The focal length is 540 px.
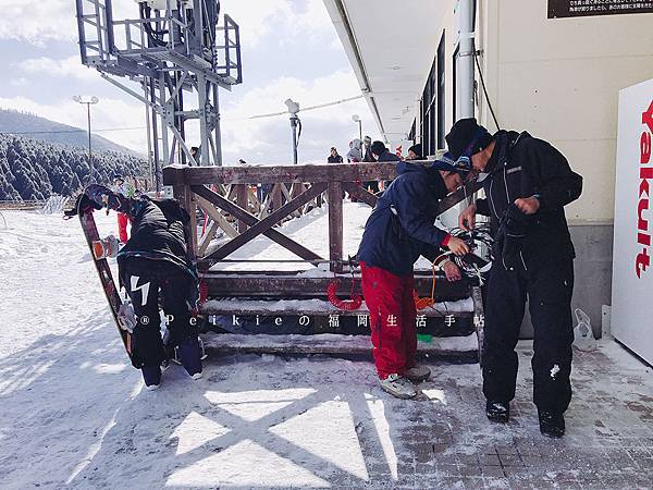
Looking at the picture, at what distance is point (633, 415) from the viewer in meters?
3.08

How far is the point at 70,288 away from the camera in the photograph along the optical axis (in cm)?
717

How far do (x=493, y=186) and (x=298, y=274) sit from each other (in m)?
1.85

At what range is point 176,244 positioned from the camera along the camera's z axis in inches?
150

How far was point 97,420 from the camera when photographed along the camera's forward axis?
10.8 ft

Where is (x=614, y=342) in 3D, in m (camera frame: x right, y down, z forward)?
(2.22, 0.75, 4.19)

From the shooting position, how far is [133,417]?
3.30 metres

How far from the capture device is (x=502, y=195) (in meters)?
3.06

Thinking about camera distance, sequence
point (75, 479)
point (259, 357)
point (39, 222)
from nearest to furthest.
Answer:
1. point (75, 479)
2. point (259, 357)
3. point (39, 222)

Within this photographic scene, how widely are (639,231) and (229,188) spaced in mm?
6453

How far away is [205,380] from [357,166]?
196cm

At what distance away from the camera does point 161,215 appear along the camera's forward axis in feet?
12.9

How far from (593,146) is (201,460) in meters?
3.58

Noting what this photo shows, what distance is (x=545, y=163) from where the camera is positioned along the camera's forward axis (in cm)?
285

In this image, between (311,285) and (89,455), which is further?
(311,285)

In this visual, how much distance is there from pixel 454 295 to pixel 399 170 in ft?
4.32

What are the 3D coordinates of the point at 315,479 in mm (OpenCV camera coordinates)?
(-54, 1102, 2557)

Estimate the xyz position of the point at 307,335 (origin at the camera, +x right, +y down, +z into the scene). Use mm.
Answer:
(-151, 721, 4316)

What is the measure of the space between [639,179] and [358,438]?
2638 millimetres

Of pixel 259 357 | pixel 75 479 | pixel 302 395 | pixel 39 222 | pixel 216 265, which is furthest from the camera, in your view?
pixel 39 222

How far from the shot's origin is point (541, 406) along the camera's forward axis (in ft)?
9.60

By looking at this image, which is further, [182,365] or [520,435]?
[182,365]
